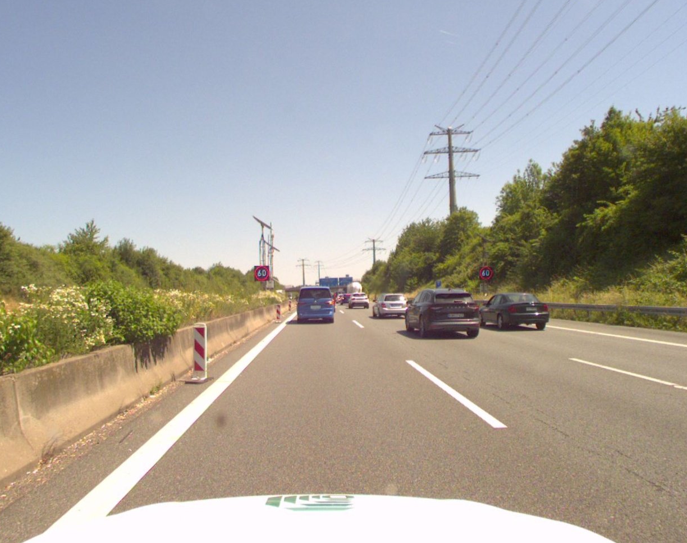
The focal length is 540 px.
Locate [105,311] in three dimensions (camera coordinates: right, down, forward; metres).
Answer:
(-3.42, 0.57, 7.52)

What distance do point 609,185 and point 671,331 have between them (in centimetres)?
2437

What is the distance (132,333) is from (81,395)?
2039 mm

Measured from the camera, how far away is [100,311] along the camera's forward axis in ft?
23.6

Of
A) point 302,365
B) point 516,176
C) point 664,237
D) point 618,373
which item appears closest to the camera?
point 618,373

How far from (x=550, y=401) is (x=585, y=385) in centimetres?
160

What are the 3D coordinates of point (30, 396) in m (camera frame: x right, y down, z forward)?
(-3.01, 1.18, 4.95)

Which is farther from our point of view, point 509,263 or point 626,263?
point 509,263

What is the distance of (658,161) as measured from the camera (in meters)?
32.2

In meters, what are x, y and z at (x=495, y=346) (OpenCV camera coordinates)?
(4.01, 1.99, 14.85)

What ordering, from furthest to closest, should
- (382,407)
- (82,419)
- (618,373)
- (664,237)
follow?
(664,237), (618,373), (382,407), (82,419)

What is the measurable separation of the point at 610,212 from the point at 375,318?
58.5ft

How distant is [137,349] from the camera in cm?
812

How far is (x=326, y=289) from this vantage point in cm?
2713

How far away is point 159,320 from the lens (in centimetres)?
870

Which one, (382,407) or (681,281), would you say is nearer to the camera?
(382,407)

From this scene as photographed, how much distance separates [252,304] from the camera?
2421cm

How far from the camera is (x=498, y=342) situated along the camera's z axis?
51.9 feet

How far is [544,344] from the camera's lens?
1502 cm

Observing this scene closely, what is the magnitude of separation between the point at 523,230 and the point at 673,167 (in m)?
19.1

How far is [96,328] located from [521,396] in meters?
5.97

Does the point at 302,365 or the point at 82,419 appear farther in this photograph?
the point at 302,365

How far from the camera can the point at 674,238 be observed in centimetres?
3331
